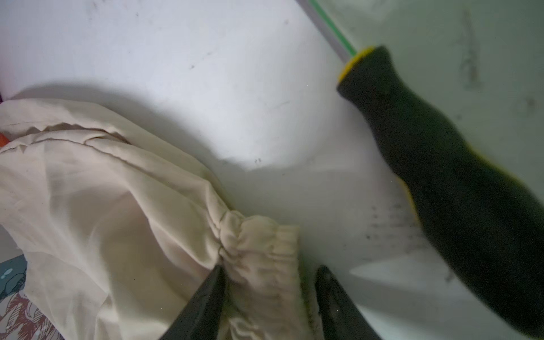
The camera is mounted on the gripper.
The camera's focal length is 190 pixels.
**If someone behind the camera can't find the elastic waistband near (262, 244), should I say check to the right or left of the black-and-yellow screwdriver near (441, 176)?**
left

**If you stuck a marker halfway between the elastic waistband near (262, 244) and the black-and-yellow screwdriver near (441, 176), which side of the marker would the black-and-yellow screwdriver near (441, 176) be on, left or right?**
right

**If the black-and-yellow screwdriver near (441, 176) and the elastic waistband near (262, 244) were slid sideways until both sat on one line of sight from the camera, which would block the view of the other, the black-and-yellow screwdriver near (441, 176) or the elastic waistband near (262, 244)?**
the black-and-yellow screwdriver

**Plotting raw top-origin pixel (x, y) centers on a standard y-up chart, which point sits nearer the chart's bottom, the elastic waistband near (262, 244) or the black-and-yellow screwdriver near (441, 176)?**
the black-and-yellow screwdriver

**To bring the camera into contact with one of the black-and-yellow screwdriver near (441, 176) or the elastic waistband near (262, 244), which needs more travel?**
the elastic waistband

